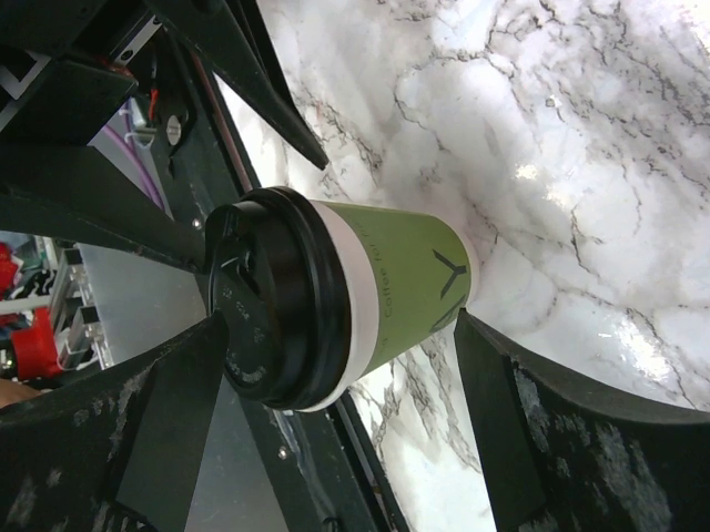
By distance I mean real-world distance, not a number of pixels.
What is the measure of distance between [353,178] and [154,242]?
14.5cm

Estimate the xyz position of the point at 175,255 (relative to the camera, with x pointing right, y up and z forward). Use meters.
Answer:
(-0.079, 0.006, 0.188)

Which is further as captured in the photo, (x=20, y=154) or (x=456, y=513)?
(x=456, y=513)

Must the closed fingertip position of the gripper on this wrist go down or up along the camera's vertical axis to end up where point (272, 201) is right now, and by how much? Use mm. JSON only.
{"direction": "up", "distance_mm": 44}

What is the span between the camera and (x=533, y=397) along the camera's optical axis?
8.5 centimetres

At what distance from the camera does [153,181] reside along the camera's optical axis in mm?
521

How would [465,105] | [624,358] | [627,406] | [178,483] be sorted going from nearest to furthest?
1. [627,406]
2. [178,483]
3. [624,358]
4. [465,105]

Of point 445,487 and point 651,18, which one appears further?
point 445,487

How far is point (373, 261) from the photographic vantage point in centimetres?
16.6

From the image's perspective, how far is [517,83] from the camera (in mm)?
208

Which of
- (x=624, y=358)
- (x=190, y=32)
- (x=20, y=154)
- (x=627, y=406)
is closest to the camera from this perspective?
(x=627, y=406)

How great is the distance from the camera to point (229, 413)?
0.456 meters

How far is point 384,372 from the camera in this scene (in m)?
0.293

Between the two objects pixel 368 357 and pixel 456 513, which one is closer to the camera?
pixel 368 357

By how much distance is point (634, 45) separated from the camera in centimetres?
17.4

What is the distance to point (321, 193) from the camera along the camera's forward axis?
316 millimetres

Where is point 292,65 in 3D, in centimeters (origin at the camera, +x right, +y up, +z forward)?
(-4.9, 15.0, 32.1)

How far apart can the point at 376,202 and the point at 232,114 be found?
0.188m

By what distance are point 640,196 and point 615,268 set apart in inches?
1.25

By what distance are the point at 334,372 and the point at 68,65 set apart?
0.139 metres

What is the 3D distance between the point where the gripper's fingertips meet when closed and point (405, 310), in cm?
3.8

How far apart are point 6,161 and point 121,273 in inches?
21.83

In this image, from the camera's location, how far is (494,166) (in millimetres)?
221

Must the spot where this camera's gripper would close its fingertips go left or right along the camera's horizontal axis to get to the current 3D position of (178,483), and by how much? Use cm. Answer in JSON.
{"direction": "left", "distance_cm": 3.9}

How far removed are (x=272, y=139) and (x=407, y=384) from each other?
0.707 ft

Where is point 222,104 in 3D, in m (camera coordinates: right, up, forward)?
(-0.124, 0.149, 0.395)

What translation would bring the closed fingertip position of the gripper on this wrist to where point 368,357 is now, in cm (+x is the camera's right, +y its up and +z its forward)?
(1.0, -1.4, 1.5)
